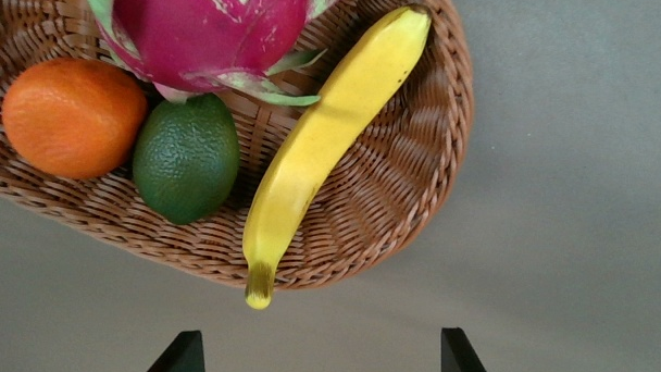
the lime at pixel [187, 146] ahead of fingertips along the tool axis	9 cm
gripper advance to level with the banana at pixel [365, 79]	8 cm
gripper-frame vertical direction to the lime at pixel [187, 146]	up
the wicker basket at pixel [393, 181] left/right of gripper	right
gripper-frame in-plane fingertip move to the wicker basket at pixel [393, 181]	right by 4 cm; up by 5 cm
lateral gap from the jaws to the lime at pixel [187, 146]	left by 8 cm
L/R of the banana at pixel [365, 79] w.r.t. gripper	right
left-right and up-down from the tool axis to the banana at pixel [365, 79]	right by 2 cm; up by 11 cm
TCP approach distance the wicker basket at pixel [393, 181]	13 cm
